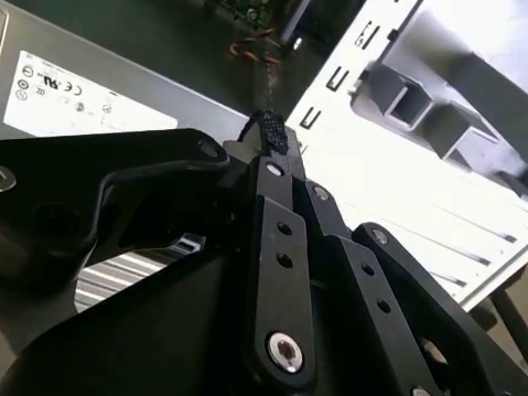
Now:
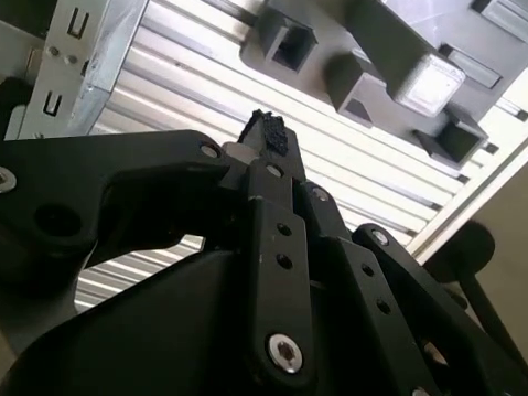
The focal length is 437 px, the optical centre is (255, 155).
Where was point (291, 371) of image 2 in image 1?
on the gripper
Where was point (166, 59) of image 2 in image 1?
hidden
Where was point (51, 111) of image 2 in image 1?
hidden
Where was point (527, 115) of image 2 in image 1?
out of view
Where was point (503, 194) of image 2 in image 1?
out of view
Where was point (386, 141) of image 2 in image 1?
[472, 181]
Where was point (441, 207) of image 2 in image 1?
[516, 240]
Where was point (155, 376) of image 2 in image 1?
on the gripper
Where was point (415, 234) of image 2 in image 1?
[489, 263]
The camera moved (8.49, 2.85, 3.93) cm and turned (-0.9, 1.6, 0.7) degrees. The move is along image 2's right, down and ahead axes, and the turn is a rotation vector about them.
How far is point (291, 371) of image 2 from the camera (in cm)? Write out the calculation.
In image 1: it moves with the camera, so can't triangulate
Estimated depth ~ 6.0 cm
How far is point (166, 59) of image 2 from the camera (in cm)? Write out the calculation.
In image 1: hidden, so can't triangulate
Estimated depth ~ 34.7 cm
